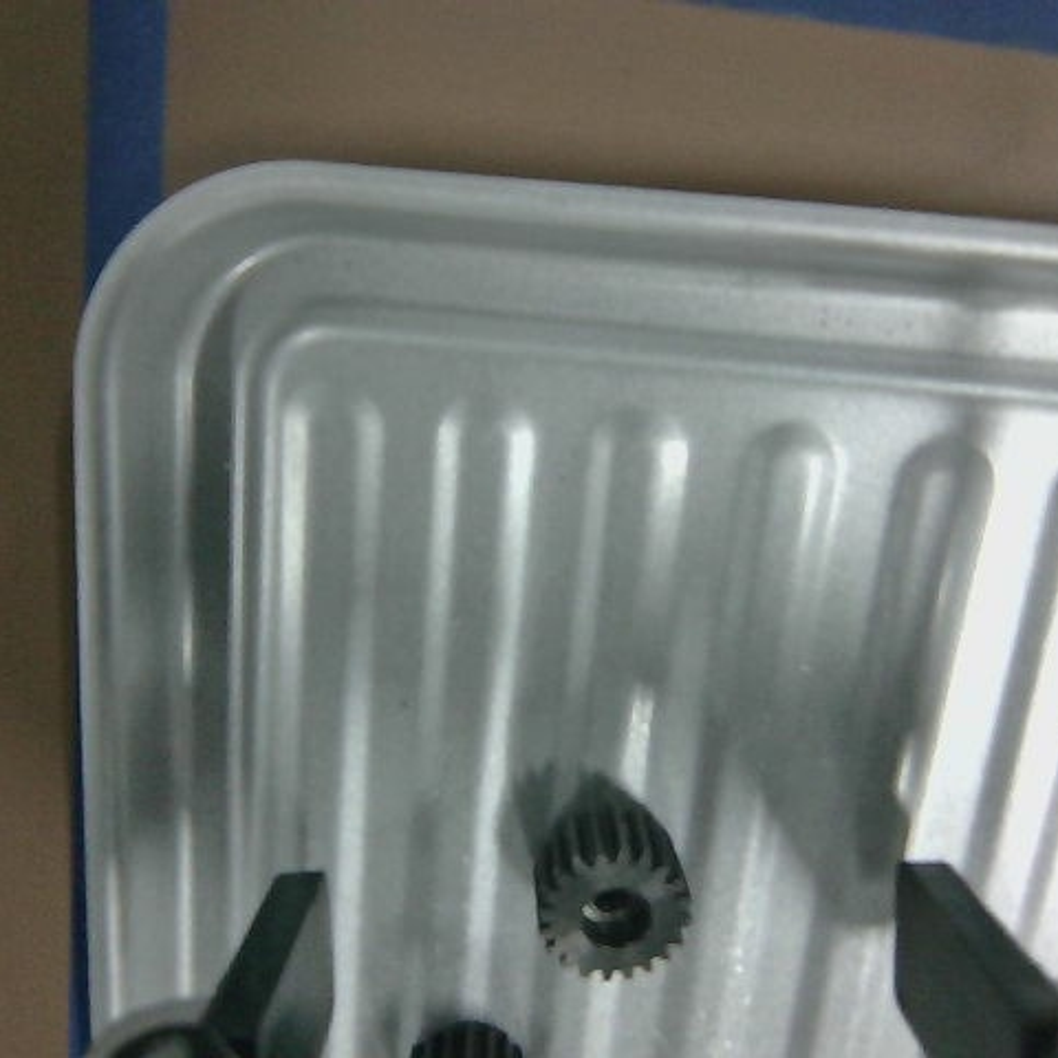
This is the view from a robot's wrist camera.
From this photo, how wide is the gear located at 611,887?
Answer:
2.0 centimeters
